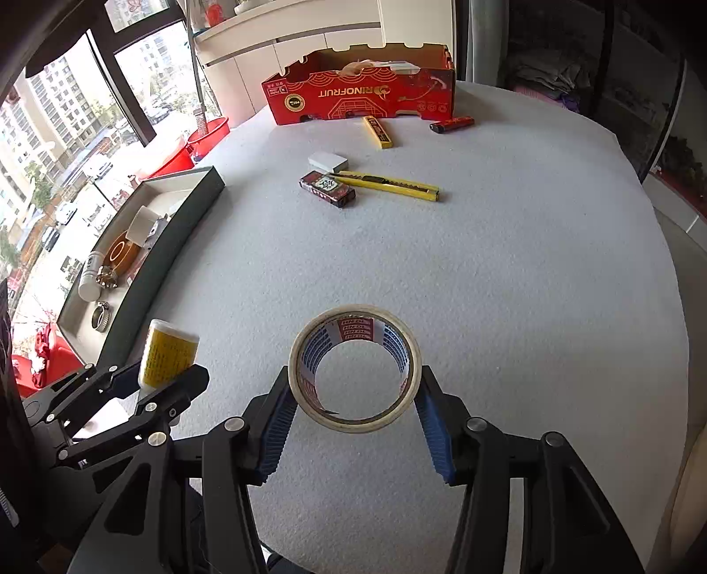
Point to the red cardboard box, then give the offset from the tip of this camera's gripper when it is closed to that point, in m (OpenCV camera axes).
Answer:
(363,91), offset (0.008, -0.339, 0.177)

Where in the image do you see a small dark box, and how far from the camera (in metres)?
(328, 189), 0.257 metres

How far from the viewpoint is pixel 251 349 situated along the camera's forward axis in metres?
0.201

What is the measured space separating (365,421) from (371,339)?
0.043 meters

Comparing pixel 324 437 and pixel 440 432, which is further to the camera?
pixel 324 437

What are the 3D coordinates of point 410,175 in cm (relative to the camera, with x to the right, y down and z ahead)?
(5.8, -13.7, 26.8)

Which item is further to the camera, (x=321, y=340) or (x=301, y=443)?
(x=301, y=443)

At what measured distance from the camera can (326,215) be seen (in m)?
0.255

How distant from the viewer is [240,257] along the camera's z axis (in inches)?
9.74

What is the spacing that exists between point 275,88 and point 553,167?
42.1cm

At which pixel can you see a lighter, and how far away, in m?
(452, 124), 0.303 m

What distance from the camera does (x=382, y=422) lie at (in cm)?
9.1

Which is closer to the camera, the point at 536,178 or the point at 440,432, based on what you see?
the point at 440,432

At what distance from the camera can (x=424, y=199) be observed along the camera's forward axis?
0.248 m

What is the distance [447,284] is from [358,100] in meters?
0.316

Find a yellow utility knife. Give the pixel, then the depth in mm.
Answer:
(389,184), 255 mm

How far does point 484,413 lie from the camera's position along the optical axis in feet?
0.511

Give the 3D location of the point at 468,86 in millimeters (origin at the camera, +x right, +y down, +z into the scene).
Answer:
(229, -443, 395)

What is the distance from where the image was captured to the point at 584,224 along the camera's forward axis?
21.1cm

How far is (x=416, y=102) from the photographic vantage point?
306 millimetres

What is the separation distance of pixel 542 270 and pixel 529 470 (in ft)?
0.628
